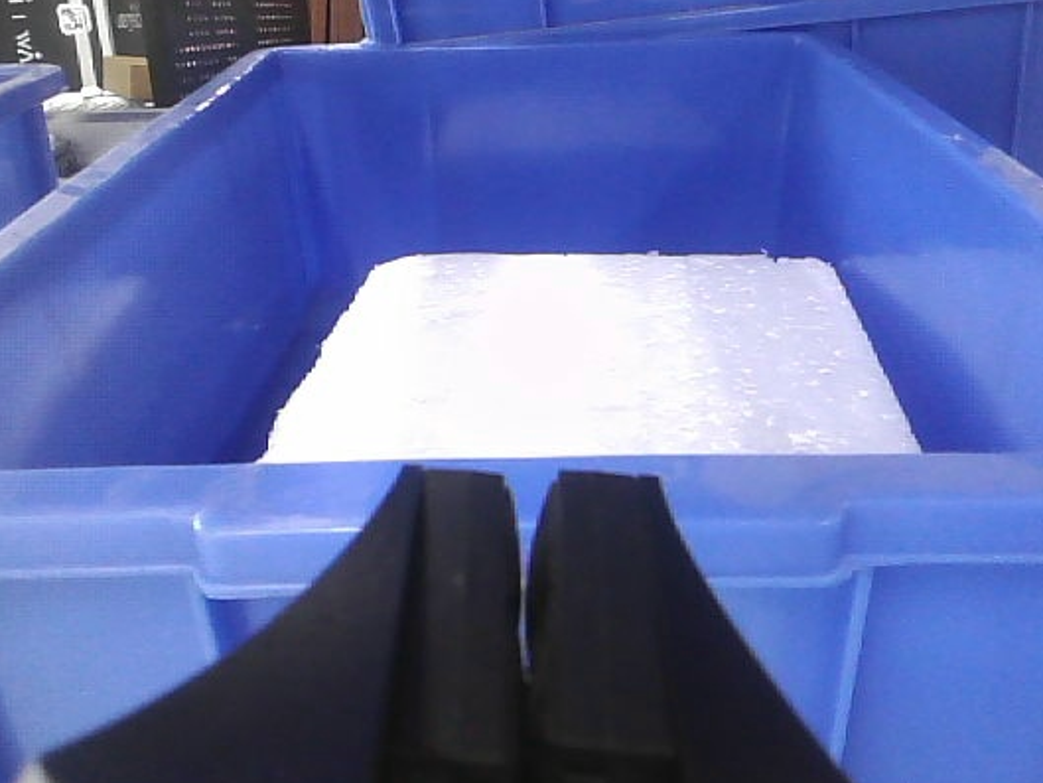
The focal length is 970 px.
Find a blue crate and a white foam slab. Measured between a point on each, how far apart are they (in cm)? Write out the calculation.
Blue crate: at (758, 511), depth ≈ 17.6 cm
White foam slab: at (590, 357), depth ≈ 42.0 cm
Gap across the image ≈ 2.0 cm
Depth gap = 42.0 − 17.6 = 24.4 cm
Total distance = √(gap across the image² + depth gap²) = √(2.0² + 24.4²) = 24.5 cm
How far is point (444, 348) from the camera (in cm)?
43.6
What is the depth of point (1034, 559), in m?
0.182
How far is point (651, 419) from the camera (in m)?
0.372
